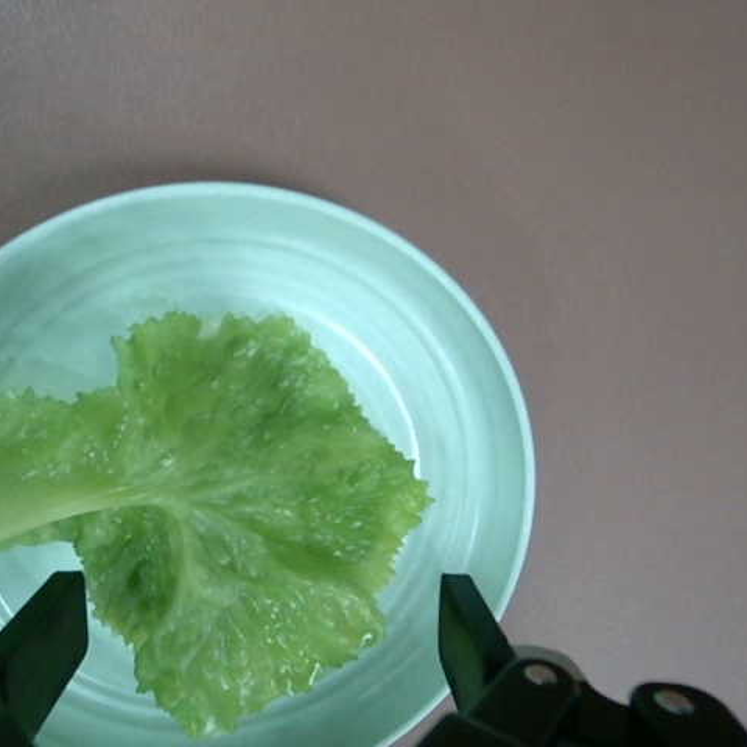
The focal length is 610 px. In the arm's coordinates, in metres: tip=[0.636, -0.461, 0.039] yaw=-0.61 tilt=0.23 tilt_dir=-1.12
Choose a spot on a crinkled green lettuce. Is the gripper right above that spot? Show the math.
Crinkled green lettuce: pixel (235, 509)
Spot straight below the gripper: (251, 564)
Gap right in the image: about -0.004 m
Gap up in the image: about 0.018 m
Image right, in the arm's axes = (cos(yaw), sin(yaw)) = (cos(-0.61), sin(-0.61)) = (0.820, -0.573)
Image up, in the arm's axes = (-sin(yaw), cos(yaw)) = (0.573, 0.820)
Move = gap right * image right + gap up * image up = -0.004 * (0.820, -0.573) + 0.018 * (0.573, 0.820) = (0.007, 0.017) m
New position = tip + move = (0.636, -0.461) + (0.007, 0.017) = (0.643, -0.444) m
Length of the move = sqrt(0.007^2 + 0.017^2) = 0.018 m
Lined up (within 0.02 m)? 0.018 < 0.02, so yes
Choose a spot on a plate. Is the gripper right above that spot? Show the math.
Plate: pixel (204, 248)
Spot straight below the gripper: (251, 564)
Gap right in the image: about -0.009 m
Gap up in the image: about 0.097 m
Image right, in the arm's axes = (cos(yaw), sin(yaw)) = (cos(-0.61), sin(-0.61)) = (0.820, -0.573)
Image up, in the arm's axes = (-sin(yaw), cos(yaw)) = (0.573, 0.820)
Move = gap right * image right + gap up * image up = -0.009 * (0.820, -0.573) + 0.097 * (0.573, 0.820) = (0.048, 0.085) m
New position = tip + move = (0.636, -0.461) + (0.048, 0.085) = (0.684, -0.376) m
Length of the move = sqrt(0.048^2 + 0.085^2) = 0.098 m
Lined up (within 0.02 m)? 0.098 >= 0.02, so no
